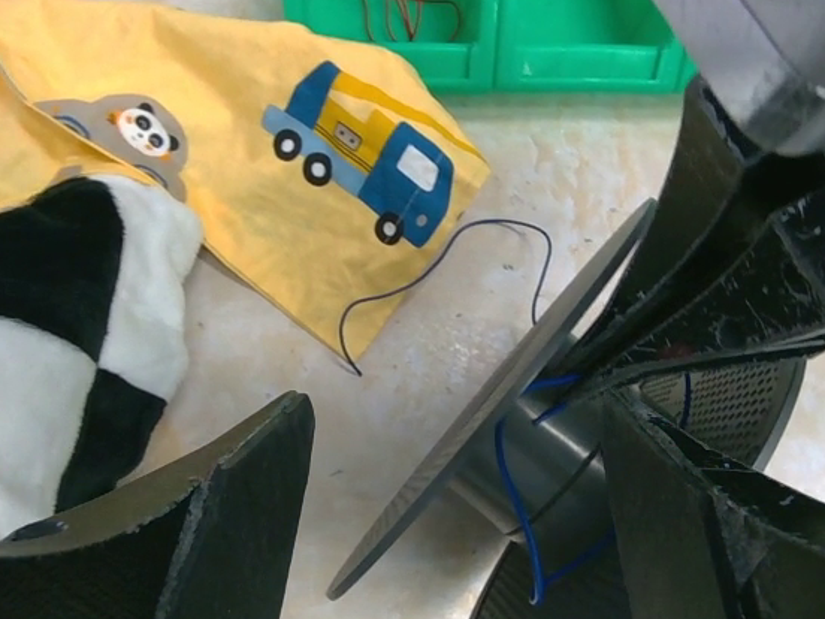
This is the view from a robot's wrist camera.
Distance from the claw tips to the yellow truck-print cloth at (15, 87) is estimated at 33 cm.
